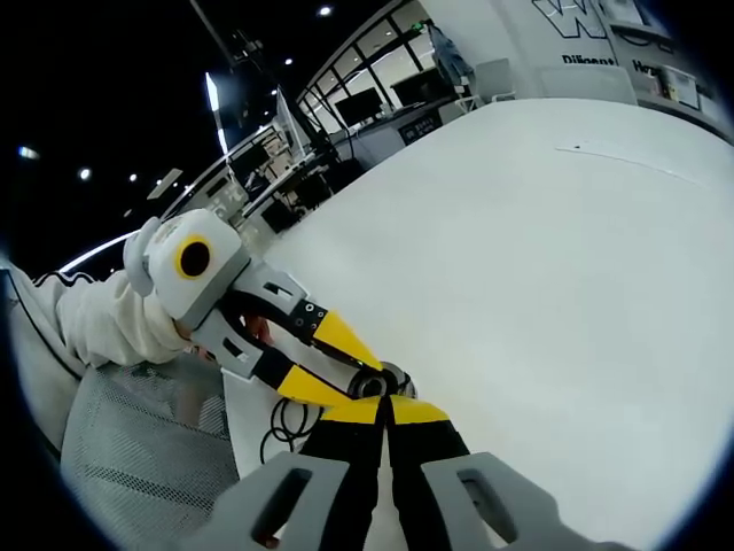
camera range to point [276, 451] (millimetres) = 145
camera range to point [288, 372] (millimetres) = 127
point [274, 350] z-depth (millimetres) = 134
